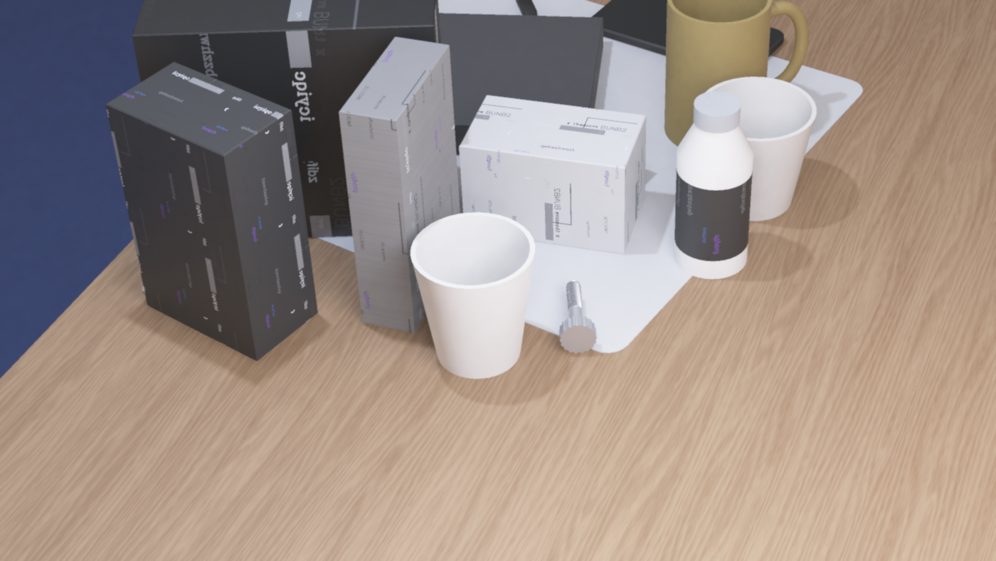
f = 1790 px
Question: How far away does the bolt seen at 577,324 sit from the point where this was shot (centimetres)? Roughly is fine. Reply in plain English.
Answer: Along the camera's viewing axis, the bolt seen at 577,324 is 114 cm out.

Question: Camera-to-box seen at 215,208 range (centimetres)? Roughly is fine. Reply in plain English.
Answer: Seen from the camera, the box seen at 215,208 lies at a depth of 109 cm.

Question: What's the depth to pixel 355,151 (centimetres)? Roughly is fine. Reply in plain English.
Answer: From the lens, pixel 355,151 is about 110 cm away.

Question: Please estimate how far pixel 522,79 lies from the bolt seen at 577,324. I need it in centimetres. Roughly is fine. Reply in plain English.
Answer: The bolt seen at 577,324 lies at a distance from pixel 522,79 of about 29 cm.

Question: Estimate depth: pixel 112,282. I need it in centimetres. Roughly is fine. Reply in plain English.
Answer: In this image, the depth of pixel 112,282 is roughly 123 cm.

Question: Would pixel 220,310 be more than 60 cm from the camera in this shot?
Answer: Yes

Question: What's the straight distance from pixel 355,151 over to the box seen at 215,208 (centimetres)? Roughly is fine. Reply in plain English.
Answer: A straight line from pixel 355,151 to the box seen at 215,208 would be 9 cm long.

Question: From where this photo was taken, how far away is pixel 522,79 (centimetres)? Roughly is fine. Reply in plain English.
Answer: The camera is separated from pixel 522,79 by 136 cm.

